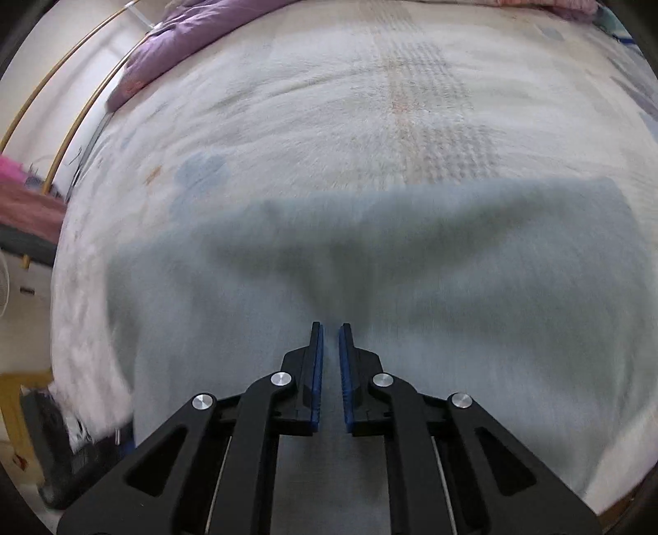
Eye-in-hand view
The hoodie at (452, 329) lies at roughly 0.097 m from the camera.
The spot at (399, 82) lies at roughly 0.137 m from the camera.
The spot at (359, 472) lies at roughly 0.090 m from the camera.
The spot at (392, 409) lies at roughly 0.062 m from the camera.
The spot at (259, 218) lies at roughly 0.139 m from the camera.
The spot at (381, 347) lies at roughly 0.106 m from the camera.
